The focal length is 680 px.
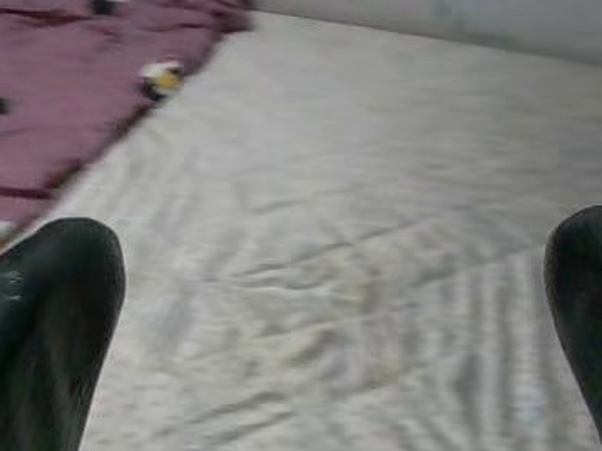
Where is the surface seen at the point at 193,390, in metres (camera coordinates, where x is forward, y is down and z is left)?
(0.566, 0.137, 0.090)

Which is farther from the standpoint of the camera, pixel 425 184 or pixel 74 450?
pixel 425 184

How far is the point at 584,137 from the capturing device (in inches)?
40.44

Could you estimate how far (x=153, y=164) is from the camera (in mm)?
861

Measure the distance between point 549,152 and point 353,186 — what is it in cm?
31.7

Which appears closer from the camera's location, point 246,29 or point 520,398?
point 520,398

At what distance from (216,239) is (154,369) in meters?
0.20

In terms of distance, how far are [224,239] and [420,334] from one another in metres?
0.24

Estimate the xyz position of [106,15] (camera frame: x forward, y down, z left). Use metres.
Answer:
(1.162, -0.361, 0.337)

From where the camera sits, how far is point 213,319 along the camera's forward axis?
2.095 feet

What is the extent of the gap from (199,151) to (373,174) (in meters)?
0.23

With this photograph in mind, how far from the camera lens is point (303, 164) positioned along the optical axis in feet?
2.92

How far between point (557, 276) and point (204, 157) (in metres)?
0.80

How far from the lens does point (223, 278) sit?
68.9 centimetres

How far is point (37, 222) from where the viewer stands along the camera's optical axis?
738 mm

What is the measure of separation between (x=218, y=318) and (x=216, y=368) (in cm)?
6.4

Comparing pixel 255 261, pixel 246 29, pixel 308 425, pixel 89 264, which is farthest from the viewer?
pixel 246 29

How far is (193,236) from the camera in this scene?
0.74 metres

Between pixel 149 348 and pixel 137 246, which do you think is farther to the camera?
pixel 137 246

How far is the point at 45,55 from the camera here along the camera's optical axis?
1.04 meters

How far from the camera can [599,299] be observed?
0.09 metres

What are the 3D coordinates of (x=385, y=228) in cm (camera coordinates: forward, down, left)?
(78.6, 0.4, -9.7)

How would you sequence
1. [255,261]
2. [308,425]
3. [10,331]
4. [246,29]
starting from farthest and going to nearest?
[246,29] > [255,261] > [308,425] > [10,331]
